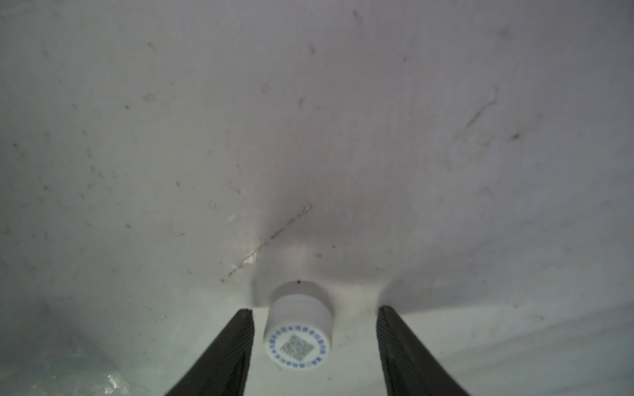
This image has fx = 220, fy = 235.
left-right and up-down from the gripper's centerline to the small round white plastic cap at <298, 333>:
Left by 0.7 centimeters / down by 0.0 centimeters.
